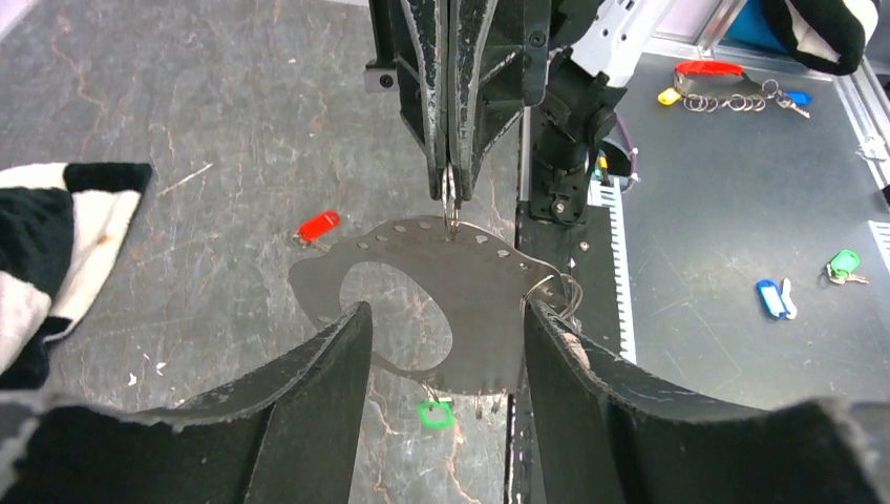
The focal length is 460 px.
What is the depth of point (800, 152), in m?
0.642
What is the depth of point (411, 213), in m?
0.529
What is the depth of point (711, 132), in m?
0.643
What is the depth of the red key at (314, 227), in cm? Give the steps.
True size ~ 4.9 cm
Endpoints: (300, 237), (337, 213)
Size in pixels = sqrt((337 - 300)**2 + (237 - 213)**2) = 44 px
Depth = focal length * true size / size in pixels = 460 * 4.9 / 44 = 51.2 cm
